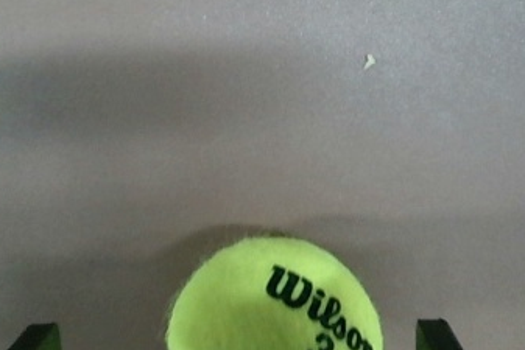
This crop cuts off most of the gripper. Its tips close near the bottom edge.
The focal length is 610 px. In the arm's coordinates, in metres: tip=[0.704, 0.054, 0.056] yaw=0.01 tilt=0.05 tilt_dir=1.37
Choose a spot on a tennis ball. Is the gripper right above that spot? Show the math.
Tennis ball: pixel (273, 338)
Spot straight below the gripper: (240, 329)
Offset right in the image ≈ 0.009 m
Offset up in the image ≈ -0.002 m
Image right, in the arm's axes = (cos(yaw), sin(yaw)) = (cos(0.01), sin(0.01)) = (1.000, 0.010)
Image up, in the arm's axes = (-sin(yaw), cos(yaw)) = (-0.010, 1.000)
Move = offset right × image right + offset up × image up = 0.009 × (1.000, 0.010) + (-0.002) × (-0.010, 1.000) = (0.009, -0.002) m
Goal = tip + move = (0.704, 0.054) + (0.009, -0.002) = (0.713, 0.052) m
Distance to move = √(0.009² + (-0.002)²) = 0.009 m
Lined up (within 0.02 m)? 0.009 < 0.02, so yes
